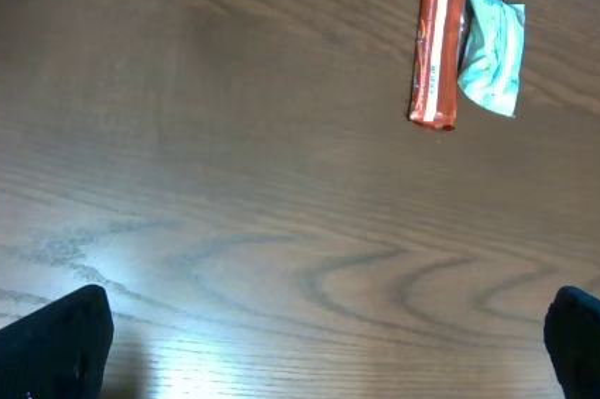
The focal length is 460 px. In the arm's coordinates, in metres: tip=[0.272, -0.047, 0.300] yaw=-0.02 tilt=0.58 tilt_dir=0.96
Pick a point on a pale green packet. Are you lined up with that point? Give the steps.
Pale green packet: pixel (493, 55)
Where the gripper would land: (198, 193)
Error right in the image ≈ 0.277 m
Error up in the image ≈ 0.134 m
Image right, in the arm's axes = (cos(yaw), sin(yaw)) = (cos(-0.02), sin(-0.02)) = (1.000, -0.020)
Image up, in the arm's axes = (-sin(yaw), cos(yaw)) = (0.020, 1.000)
Move = error right × image right + error up × image up = 0.277 × (1.000, -0.020) + 0.134 × (0.020, 1.000) = (0.280, 0.128) m
New position = tip + move = (0.272, -0.047) + (0.280, 0.128) = (0.552, 0.081) m
Length of the move = √(0.280² + 0.128²) = 0.308 m
Lined up (within 0.02 m)? 0.308 ≥ 0.02, so no
